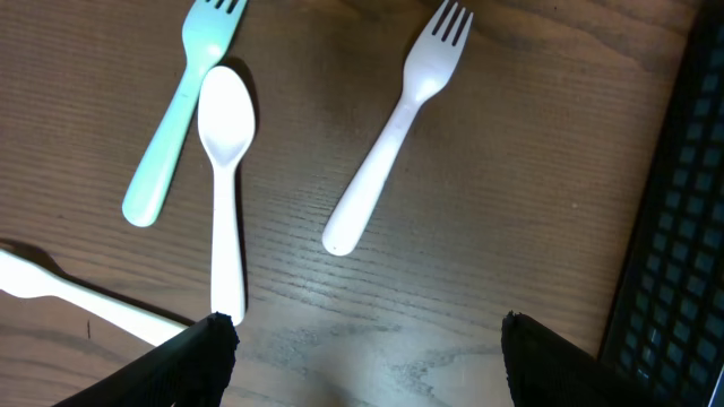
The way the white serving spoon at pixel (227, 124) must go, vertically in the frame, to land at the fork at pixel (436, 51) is up.
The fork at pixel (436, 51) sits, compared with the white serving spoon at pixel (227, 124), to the right in the photo.
